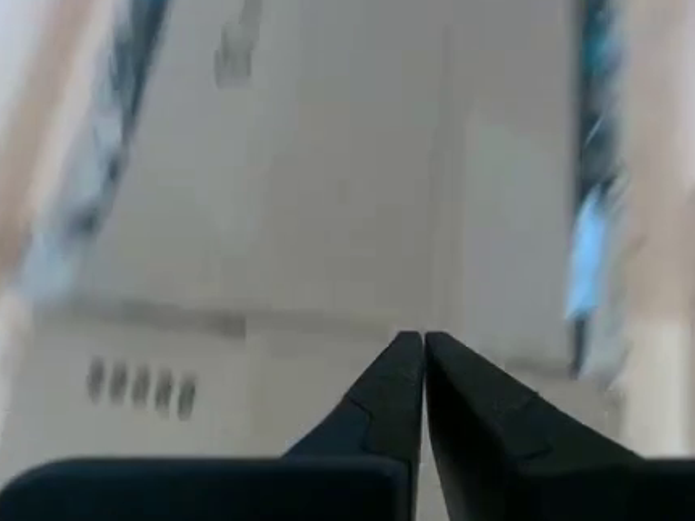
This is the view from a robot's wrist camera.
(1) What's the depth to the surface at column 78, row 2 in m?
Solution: 0.407 metres
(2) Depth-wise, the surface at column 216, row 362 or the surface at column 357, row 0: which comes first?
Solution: the surface at column 216, row 362
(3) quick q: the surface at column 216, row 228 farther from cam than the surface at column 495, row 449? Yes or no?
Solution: yes
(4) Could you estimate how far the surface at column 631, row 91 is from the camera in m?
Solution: 0.372 metres
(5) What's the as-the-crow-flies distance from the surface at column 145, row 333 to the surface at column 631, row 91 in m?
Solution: 0.380 metres
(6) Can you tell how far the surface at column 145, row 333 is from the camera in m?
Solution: 0.340 metres
